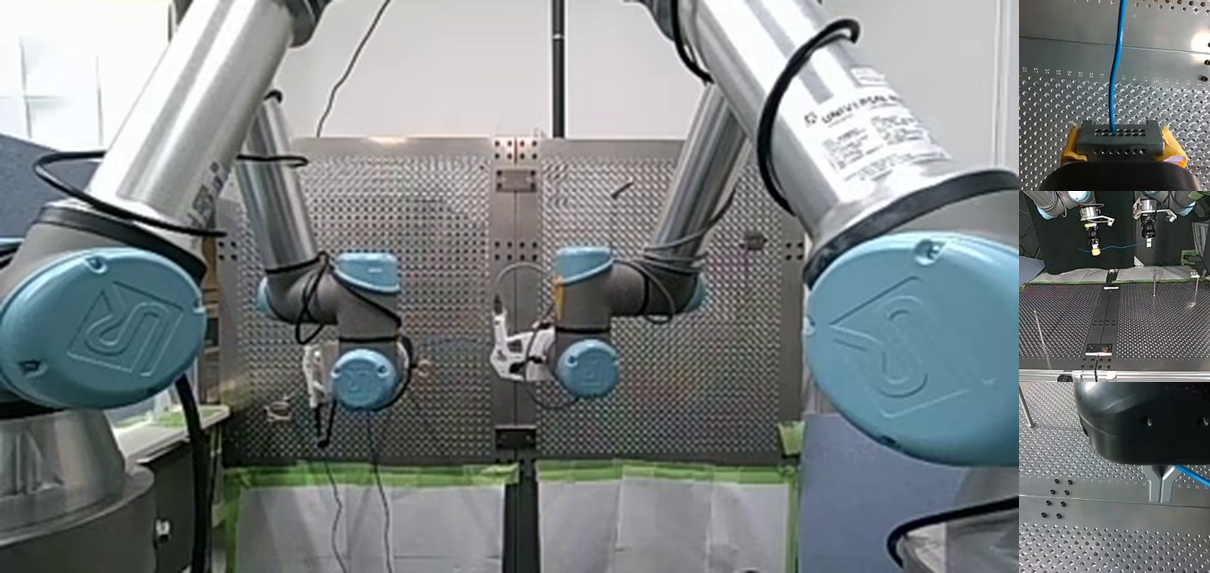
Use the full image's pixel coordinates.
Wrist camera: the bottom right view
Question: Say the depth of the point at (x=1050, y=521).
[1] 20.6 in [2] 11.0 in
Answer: [1]

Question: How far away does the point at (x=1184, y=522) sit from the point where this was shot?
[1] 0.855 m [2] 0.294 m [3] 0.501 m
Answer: [3]

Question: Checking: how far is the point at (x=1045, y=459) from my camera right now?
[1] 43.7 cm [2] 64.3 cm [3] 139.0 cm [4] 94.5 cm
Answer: [2]

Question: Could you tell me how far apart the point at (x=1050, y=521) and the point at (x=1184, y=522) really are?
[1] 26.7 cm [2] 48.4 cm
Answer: [1]

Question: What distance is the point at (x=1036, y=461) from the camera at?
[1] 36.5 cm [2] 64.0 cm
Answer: [2]

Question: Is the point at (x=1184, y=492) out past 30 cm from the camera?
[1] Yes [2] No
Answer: [1]

